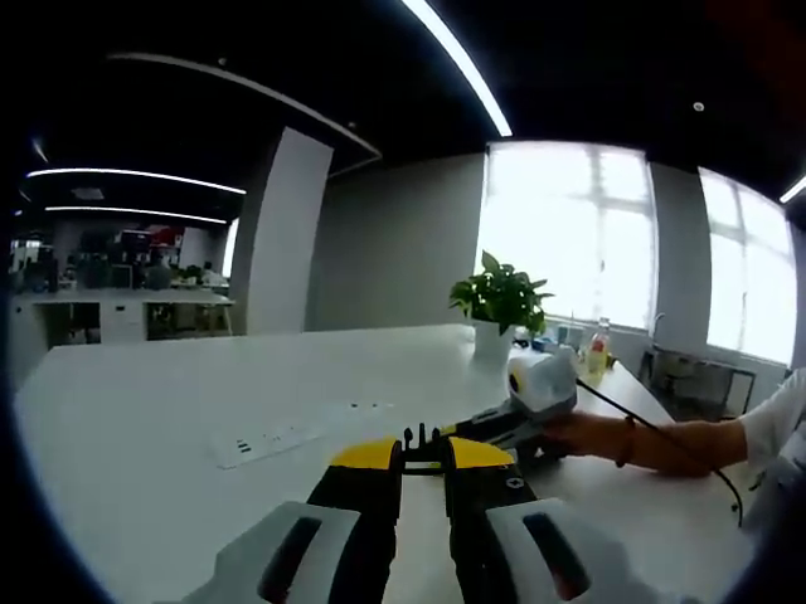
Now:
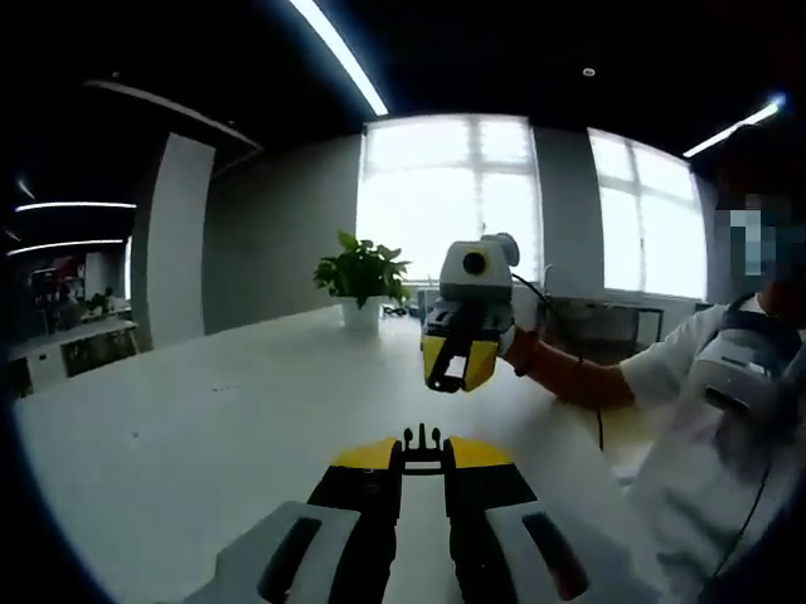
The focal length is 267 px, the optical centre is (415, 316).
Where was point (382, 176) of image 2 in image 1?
[504, 199]
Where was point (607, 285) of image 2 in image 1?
[709, 340]
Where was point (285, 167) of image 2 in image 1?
[406, 178]
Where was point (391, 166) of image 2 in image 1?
[514, 190]
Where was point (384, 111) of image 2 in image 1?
[508, 132]
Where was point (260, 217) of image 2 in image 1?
[377, 223]
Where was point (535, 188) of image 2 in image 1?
[653, 229]
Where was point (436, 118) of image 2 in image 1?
[558, 146]
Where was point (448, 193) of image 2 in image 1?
[571, 225]
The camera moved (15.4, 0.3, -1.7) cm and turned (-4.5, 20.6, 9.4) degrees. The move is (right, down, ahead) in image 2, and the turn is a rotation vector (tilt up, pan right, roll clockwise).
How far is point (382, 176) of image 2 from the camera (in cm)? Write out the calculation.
Match in image 1: (504, 199)
Lens distortion: too large to triangulate
Depth by eye ≈ 240.0 cm
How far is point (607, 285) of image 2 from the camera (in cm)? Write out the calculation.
Match in image 1: (709, 340)
Lens distortion: too large to triangulate
Depth by eye ≈ 200.9 cm
